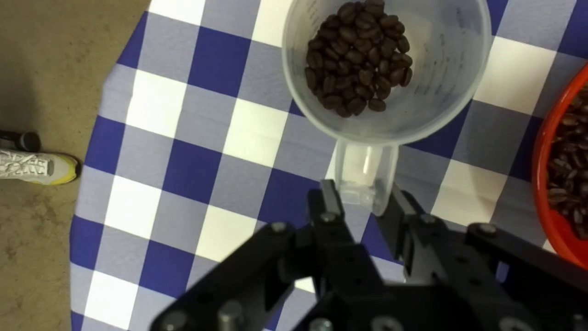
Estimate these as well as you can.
What's the z-distance of the jug at (443, 78) from the camera?
A. 15.7 centimeters B. 136.2 centimeters C. 32.3 centimeters D. 66.3 centimeters
Answer: A
Hey, which is nearer the camera, point (435, 54) or point (93, 199)?
A. point (435, 54) B. point (93, 199)
Answer: A
Identify the one closer to the camera: point (240, 70) or point (96, 64).
A. point (240, 70) B. point (96, 64)
Answer: A
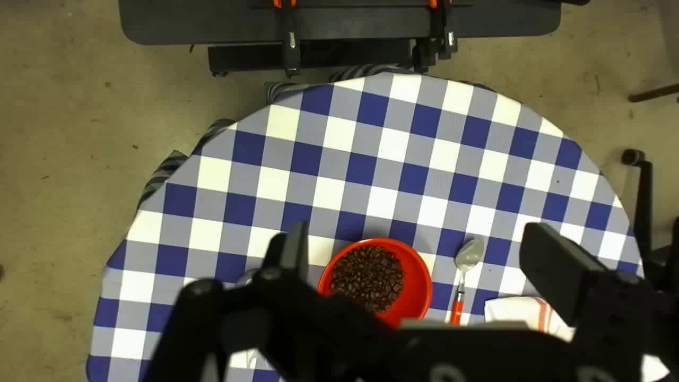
What's the z-distance of the red handle at (459, 304) from the camera?
A. 37.3 centimeters B. 99.7 centimeters C. 61.0 centimeters
Answer: C
Hey, which is nearer the camera, point (68, 43) or point (278, 197)?
A. point (68, 43) B. point (278, 197)
Answer: B
Identify the one closer to the camera: point (659, 246) or point (310, 156).
A. point (659, 246) B. point (310, 156)
Answer: B
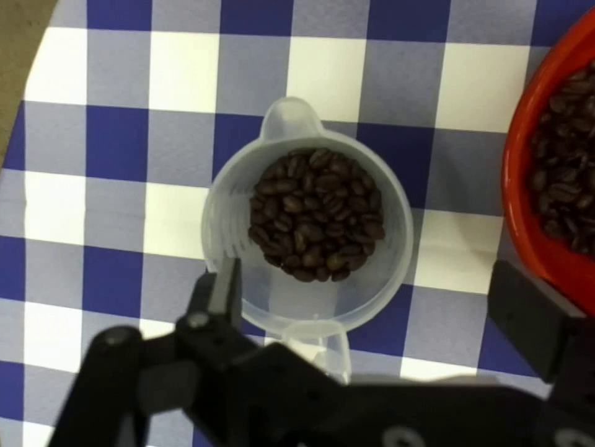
What's the z-distance of point (542, 374) from the camera?
A. 27.5 centimeters B. 13.7 centimeters C. 6.8 centimeters
Answer: B
Hey, which is nearer the camera, point (206, 164) or point (552, 168)?
A. point (552, 168) B. point (206, 164)
Answer: A
